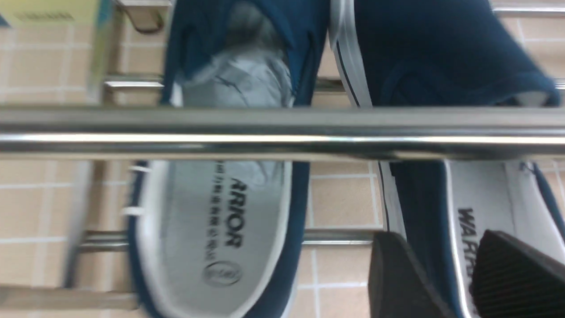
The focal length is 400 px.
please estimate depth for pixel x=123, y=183 About 30.8 centimeters
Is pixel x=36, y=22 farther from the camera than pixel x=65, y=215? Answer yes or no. Yes
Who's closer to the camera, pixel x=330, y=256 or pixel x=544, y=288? Pixel x=544, y=288
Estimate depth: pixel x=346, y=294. About 28.3 centimeters
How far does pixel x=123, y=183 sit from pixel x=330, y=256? About 16.5 centimeters
